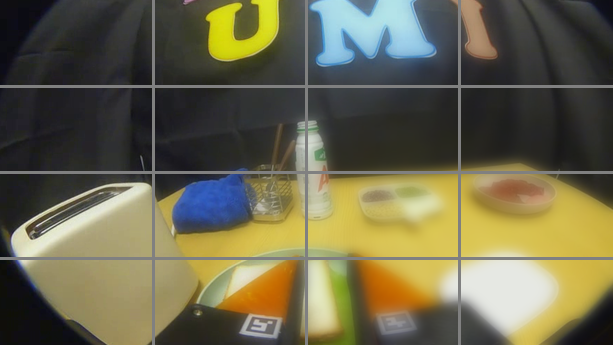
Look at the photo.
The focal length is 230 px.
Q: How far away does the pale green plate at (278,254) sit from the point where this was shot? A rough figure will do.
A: Estimated at 279 millimetres.
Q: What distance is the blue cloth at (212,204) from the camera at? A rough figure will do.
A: About 412 millimetres.
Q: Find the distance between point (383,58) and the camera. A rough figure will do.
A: Close to 518 millimetres.
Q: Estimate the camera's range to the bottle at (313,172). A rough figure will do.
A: It's about 393 millimetres away.
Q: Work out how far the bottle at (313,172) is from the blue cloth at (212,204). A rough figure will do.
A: ~208 millimetres
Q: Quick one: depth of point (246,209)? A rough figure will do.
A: Somewhere near 430 millimetres.
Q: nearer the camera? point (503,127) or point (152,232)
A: Point (152,232), by the look of it.
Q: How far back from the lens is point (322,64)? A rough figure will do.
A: About 562 millimetres from the camera.
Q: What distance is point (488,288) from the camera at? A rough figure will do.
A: Looks like 145 millimetres.
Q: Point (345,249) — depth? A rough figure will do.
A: Roughly 312 millimetres.
